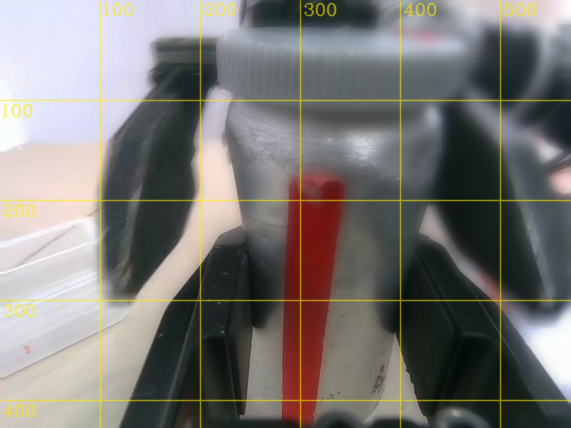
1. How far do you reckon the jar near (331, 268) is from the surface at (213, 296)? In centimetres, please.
2.2cm
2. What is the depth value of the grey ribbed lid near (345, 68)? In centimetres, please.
5.3cm
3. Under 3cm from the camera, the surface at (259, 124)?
No
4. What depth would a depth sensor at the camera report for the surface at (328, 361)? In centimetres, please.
7.9cm
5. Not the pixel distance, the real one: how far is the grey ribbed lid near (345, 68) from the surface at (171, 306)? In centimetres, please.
5.0cm
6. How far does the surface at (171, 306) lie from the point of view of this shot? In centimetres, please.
6.4cm
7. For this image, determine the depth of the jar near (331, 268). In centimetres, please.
6.6cm
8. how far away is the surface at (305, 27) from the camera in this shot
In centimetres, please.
6.9cm
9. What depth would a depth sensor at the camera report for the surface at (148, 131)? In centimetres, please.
6.6cm
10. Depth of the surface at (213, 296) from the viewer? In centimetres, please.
6.4cm
